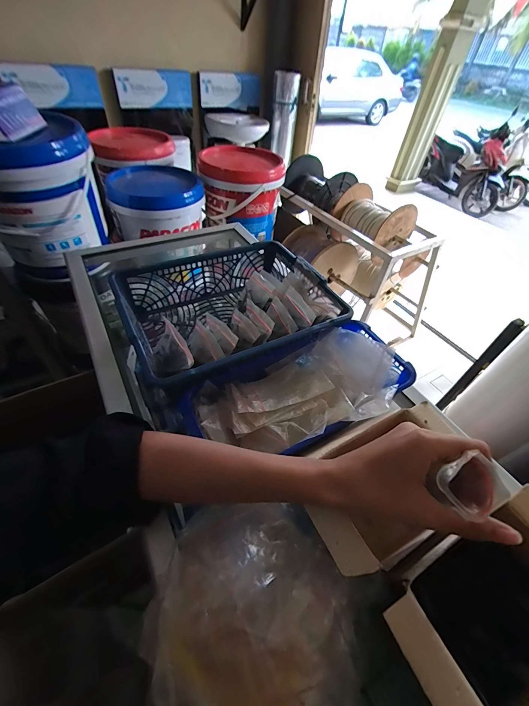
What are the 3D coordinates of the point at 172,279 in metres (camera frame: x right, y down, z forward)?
(-0.151, -0.120, 0.484)

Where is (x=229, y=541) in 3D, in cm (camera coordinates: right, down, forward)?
(-3.1, 16.4, 25.8)

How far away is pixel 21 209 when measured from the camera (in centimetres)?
70.5

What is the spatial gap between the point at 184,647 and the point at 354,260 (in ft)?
4.939

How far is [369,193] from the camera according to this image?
1461 mm

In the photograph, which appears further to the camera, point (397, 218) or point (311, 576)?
point (397, 218)

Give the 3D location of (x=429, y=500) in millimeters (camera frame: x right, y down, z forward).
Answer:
(109, 98, 195)

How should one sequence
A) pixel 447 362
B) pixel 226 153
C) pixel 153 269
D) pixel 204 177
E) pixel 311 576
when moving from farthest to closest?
pixel 447 362, pixel 226 153, pixel 204 177, pixel 153 269, pixel 311 576

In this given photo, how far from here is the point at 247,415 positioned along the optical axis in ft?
1.068

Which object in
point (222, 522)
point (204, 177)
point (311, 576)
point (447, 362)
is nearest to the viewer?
point (311, 576)

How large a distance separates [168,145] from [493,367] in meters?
1.375

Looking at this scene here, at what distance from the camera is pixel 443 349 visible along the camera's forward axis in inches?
90.46

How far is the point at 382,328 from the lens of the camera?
2.176m

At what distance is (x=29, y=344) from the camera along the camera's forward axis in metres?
1.202

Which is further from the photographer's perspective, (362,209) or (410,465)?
(362,209)

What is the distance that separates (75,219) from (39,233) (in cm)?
9.3

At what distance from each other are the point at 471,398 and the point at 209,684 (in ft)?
3.247

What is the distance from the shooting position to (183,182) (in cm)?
117.3

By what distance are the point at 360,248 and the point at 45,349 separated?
6.489 feet

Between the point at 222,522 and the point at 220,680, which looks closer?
the point at 220,680

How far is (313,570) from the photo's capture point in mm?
245

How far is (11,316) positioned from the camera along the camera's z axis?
113.8 cm

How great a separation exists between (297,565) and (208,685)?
9.4 cm
